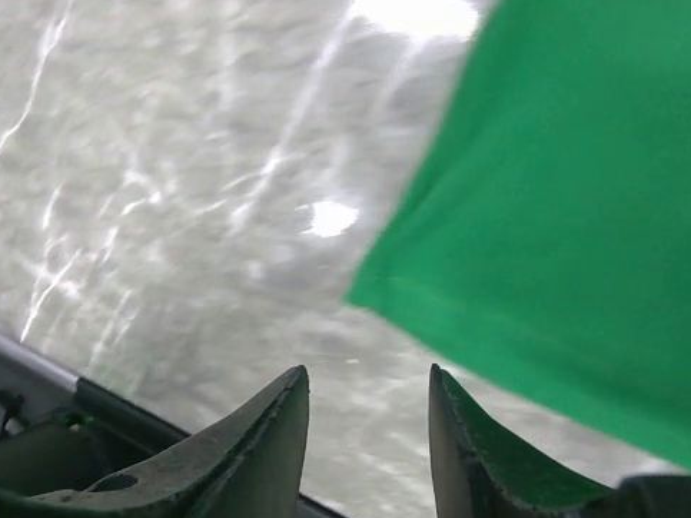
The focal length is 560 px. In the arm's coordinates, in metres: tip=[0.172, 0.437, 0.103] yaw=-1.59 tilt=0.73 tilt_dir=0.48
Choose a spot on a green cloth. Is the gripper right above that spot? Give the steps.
Green cloth: pixel (608, 239)
Going straight down, the gripper lands at: (458, 313)
Offset right in the picture ≈ 0.053 m
Offset up in the picture ≈ 0.032 m
Picture right, in the arm's axes = (cos(yaw), sin(yaw)) = (cos(-1.59), sin(-1.59)) = (-0.019, -1.000)
Picture up, in the arm's axes = (-sin(yaw), cos(yaw)) = (1.000, -0.019)
Move = offset right * picture right + offset up * picture up = 0.053 * (-0.019, -1.000) + 0.032 * (1.000, -0.019) = (0.031, -0.054) m
Target = tip + move = (0.172, 0.437) + (0.031, -0.054) = (0.203, 0.383) m
Length of the move = sqrt(0.031^2 + (-0.054)^2) = 0.062 m
Lined up (within 0.02 m)? 0.062 >= 0.02, so no
